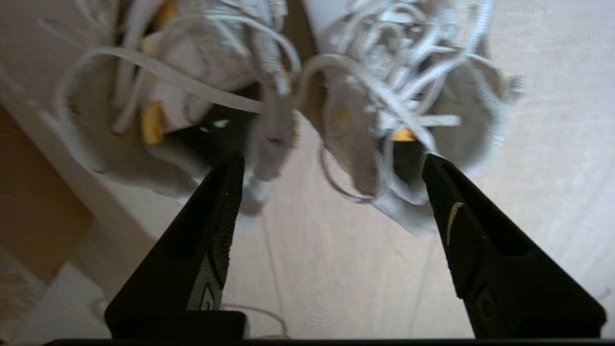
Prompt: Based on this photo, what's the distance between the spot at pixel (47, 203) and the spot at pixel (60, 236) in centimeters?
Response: 3.1cm.

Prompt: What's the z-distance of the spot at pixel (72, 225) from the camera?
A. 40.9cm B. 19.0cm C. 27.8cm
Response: C. 27.8cm

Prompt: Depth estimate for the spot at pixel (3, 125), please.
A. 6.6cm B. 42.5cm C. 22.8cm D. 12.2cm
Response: C. 22.8cm

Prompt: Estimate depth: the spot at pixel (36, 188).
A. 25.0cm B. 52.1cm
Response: A. 25.0cm

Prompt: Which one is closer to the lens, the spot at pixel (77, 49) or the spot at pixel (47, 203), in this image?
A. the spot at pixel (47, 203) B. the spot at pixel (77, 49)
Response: B. the spot at pixel (77, 49)

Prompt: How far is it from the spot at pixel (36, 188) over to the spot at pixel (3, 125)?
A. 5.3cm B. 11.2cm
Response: A. 5.3cm

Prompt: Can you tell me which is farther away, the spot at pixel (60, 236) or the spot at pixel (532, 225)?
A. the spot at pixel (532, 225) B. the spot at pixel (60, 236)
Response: A. the spot at pixel (532, 225)

